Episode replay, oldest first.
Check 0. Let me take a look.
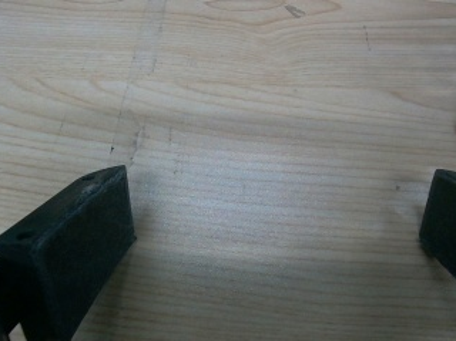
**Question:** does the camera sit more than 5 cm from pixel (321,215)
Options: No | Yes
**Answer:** Yes

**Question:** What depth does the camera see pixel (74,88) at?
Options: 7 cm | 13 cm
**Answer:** 13 cm

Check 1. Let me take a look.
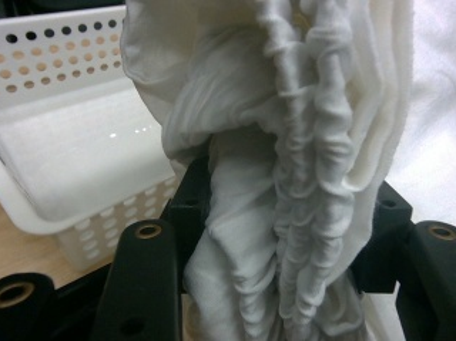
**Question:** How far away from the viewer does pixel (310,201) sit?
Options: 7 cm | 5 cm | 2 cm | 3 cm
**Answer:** 7 cm

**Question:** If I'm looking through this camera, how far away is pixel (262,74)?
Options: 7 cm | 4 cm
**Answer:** 7 cm

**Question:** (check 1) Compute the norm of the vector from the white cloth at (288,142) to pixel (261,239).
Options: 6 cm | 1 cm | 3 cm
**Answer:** 3 cm

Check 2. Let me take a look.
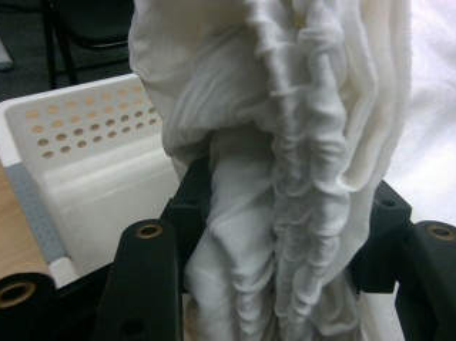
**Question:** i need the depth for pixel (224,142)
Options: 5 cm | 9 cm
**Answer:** 9 cm

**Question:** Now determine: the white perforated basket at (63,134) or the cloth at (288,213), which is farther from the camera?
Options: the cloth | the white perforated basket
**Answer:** the white perforated basket

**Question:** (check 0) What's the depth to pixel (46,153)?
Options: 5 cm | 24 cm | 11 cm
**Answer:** 11 cm

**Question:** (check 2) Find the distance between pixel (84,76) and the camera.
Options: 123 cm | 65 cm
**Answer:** 123 cm

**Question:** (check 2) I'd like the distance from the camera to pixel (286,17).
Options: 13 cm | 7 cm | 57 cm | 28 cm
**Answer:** 7 cm

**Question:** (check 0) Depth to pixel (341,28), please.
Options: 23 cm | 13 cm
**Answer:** 13 cm

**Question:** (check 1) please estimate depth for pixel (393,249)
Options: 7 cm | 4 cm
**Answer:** 7 cm

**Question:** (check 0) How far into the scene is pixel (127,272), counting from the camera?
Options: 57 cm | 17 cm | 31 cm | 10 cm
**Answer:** 10 cm

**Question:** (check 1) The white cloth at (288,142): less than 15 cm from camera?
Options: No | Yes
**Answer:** Yes

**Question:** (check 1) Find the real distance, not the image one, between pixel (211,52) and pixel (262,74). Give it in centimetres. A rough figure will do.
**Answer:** 2 cm

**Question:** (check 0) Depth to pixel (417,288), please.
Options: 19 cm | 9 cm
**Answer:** 9 cm

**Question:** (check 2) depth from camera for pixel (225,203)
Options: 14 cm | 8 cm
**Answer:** 8 cm

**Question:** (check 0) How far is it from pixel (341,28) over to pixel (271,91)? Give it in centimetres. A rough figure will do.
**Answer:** 5 cm

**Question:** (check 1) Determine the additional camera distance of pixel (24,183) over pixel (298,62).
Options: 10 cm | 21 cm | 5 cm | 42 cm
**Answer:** 21 cm

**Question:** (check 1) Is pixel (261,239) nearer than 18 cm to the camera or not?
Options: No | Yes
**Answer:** Yes

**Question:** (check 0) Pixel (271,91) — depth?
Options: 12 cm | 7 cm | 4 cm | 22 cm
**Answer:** 12 cm

